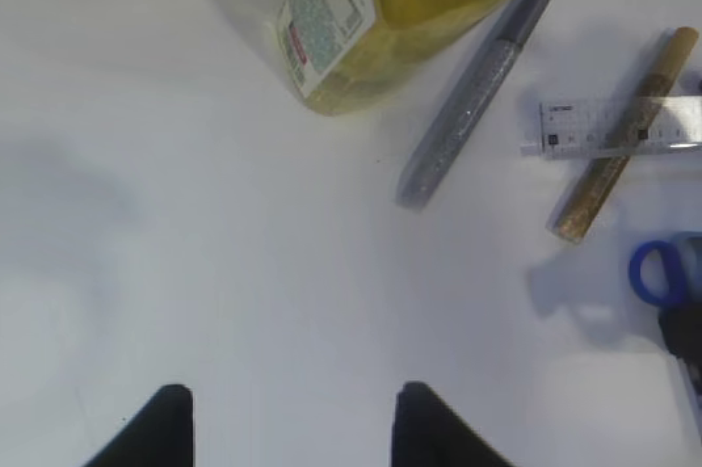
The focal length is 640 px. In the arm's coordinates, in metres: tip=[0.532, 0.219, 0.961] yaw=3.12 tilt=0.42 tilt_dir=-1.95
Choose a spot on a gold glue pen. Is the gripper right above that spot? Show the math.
Gold glue pen: pixel (597, 186)
Where the gripper would land: (228, 331)
Offset right in the image ≈ 0.192 m
Offset up in the image ≈ 0.074 m
Image right, in the arm's axes = (cos(yaw), sin(yaw)) = (cos(3.12), sin(3.12)) = (-1.000, 0.022)
Image up, in the arm's axes = (-sin(yaw), cos(yaw)) = (-0.022, -1.000)
Move = offset right × image right + offset up × image up = 0.192 × (-1.000, 0.022) + 0.074 × (-0.022, -1.000) = (-0.194, -0.070) m
Goal = tip + move = (0.532, 0.219) + (-0.194, -0.070) = (0.338, 0.149) m
Distance to move = √((-0.194)² + (-0.070)²) = 0.206 m
Lined up (within 0.02 m)? 0.206 ≥ 0.02, so no
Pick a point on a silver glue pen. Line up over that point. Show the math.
Silver glue pen: pixel (474, 97)
Where the gripper would land: (228, 331)
Offset right in the image ≈ 0.122 m
Offset up in the image ≈ 0.118 m
Image right, in the arm's axes = (cos(yaw), sin(yaw)) = (cos(3.12), sin(3.12)) = (-1.000, 0.022)
Image up, in the arm's axes = (-sin(yaw), cos(yaw)) = (-0.022, -1.000)
Move = offset right × image right + offset up × image up = 0.122 × (-1.000, 0.022) + 0.118 × (-0.022, -1.000) = (-0.125, -0.115) m
Goal = tip + move = (0.532, 0.219) + (-0.125, -0.115) = (0.407, 0.104) m
Distance to move = √((-0.125)² + (-0.115)²) = 0.170 m
Already lined up (within 0.02 m)? 0.170 ≥ 0.02, so no
